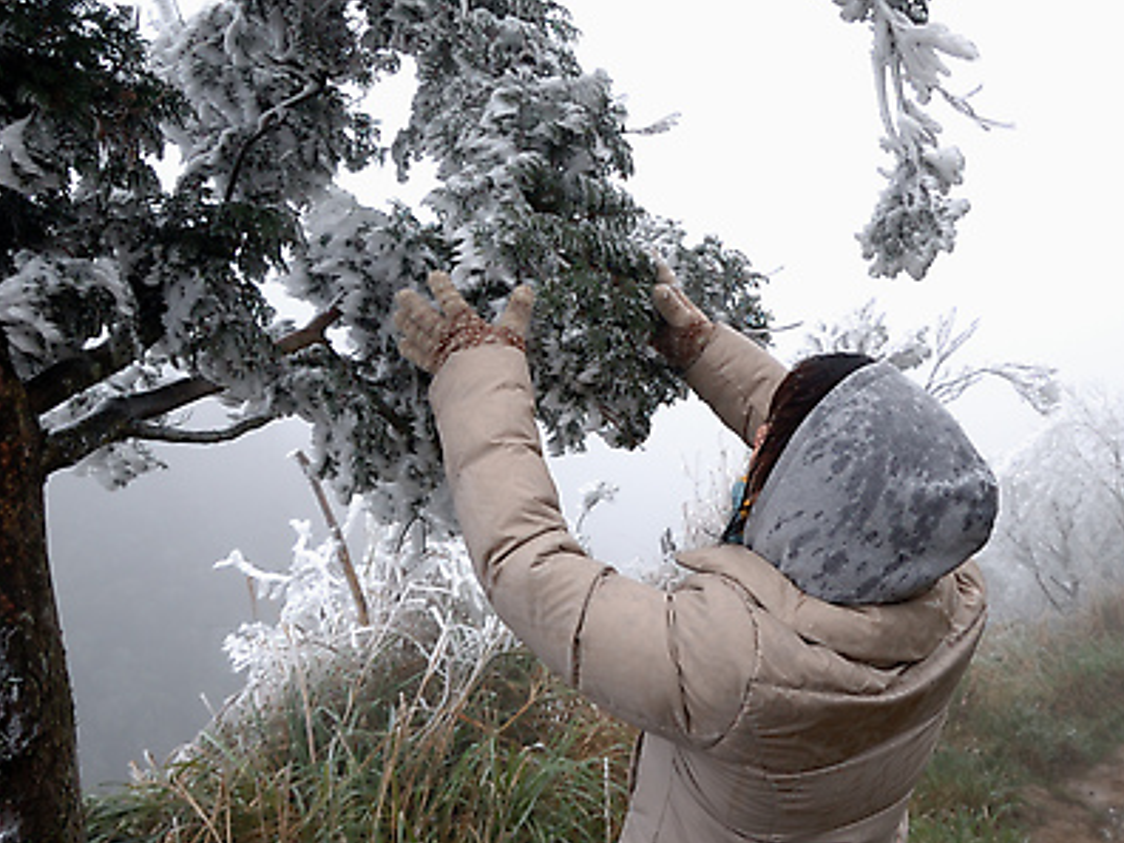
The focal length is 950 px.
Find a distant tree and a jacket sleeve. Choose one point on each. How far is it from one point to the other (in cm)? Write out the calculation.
Distant tree: at (932, 356), depth: about 424.6 cm
Jacket sleeve: at (574, 588), depth: about 100.3 cm
Gap in the image plane: about 133.3 cm
Depth gap = 424.6 - 100.3 = 324.3 cm
Straight-line distance = sqrt(gap in the image plane^2 + depth gap^2) = sqrt(133.3^2 + 324.3^2) = 350.6 cm
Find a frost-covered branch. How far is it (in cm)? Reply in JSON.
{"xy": [163, 404], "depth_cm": 129.4}
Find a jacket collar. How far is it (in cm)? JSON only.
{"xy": [835, 620], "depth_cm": 100.2}
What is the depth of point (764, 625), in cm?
98.6
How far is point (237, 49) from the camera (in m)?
1.362
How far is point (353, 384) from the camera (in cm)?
123.1
